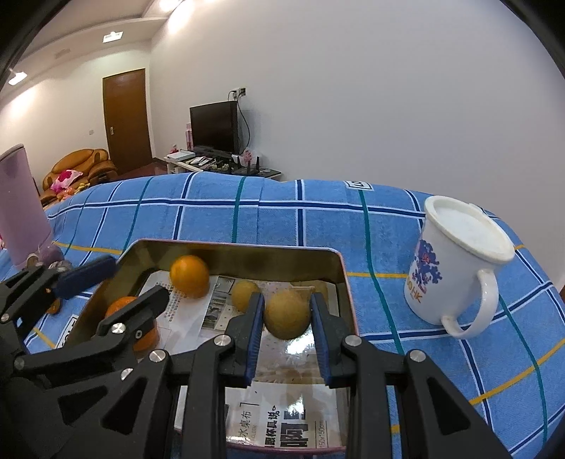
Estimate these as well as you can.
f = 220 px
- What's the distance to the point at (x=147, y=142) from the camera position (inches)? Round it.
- Its depth is about 130 inches.
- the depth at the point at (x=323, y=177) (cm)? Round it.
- I'd estimate 130 centimetres.
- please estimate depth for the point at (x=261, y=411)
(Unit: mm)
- Roughly 109 millimetres.
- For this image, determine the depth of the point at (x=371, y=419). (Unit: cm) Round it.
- Somewhere near 4 centimetres.
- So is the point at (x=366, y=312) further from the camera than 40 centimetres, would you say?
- No.
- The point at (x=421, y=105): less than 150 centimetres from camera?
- Yes.
